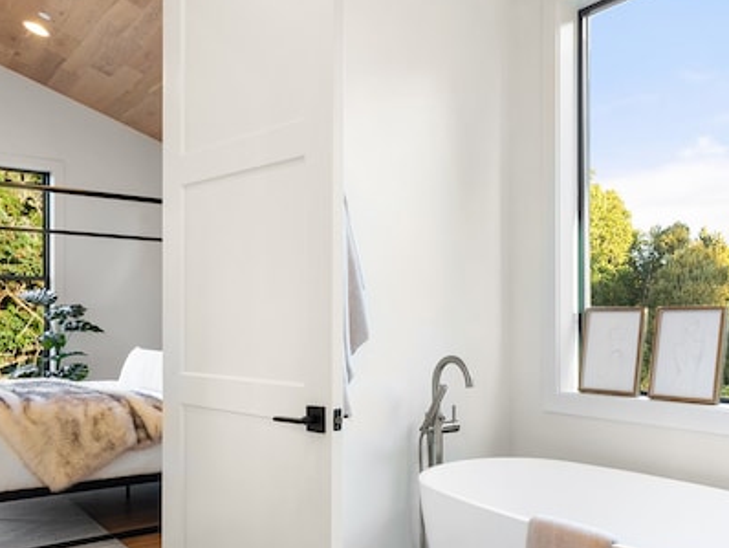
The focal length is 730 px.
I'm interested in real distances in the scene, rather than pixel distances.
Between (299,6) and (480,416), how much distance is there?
2.08 metres

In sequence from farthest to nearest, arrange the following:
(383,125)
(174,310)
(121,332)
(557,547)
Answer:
(121,332), (383,125), (174,310), (557,547)

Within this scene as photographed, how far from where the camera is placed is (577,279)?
11.0ft

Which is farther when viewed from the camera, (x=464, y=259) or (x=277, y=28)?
(x=464, y=259)

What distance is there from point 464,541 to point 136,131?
19.2 ft

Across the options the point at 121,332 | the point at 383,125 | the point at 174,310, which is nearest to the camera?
the point at 174,310

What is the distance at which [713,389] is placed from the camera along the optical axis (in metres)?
2.70

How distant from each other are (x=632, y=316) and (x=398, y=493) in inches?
50.5

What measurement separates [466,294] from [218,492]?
1551mm

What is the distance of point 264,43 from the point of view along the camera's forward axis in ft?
7.03

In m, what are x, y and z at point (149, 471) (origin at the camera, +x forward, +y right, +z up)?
(4.08, -1.16, -1.08)

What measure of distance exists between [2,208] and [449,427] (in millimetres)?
5087

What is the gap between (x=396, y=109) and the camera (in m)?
3.18

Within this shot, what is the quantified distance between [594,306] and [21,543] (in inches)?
121

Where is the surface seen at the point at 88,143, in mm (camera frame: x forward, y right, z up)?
(6961, -2480, 1173)

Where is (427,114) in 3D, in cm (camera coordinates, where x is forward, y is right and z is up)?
(328, 29, 71)

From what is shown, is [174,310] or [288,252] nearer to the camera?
[288,252]

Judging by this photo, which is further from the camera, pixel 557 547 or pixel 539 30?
pixel 539 30

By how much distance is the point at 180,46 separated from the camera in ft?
8.15

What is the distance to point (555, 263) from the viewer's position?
331cm

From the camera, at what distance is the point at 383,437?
10.1ft

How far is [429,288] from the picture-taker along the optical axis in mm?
3252

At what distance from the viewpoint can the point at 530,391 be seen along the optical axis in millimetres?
3406
